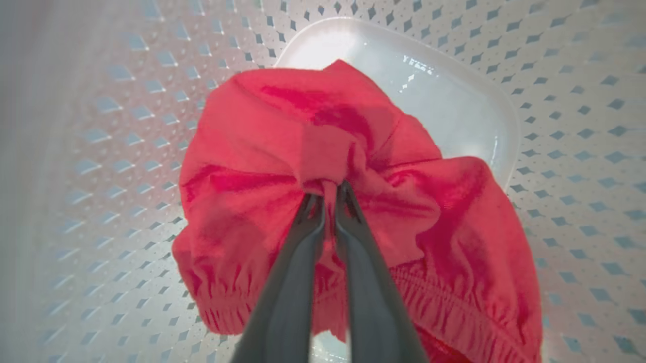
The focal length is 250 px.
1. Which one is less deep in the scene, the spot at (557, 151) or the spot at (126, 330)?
spot at (126, 330)
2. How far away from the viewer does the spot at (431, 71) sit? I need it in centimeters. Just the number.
17
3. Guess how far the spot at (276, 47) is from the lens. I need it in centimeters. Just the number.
15
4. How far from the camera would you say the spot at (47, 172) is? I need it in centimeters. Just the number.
7
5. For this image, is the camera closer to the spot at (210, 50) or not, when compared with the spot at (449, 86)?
Yes.
